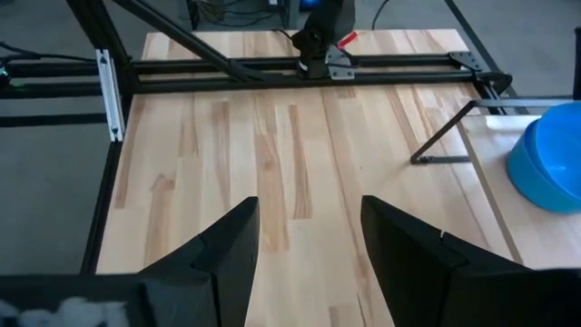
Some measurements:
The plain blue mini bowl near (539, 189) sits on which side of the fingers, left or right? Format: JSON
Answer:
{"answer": "right"}
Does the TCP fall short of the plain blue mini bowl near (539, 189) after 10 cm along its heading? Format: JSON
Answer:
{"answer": true}
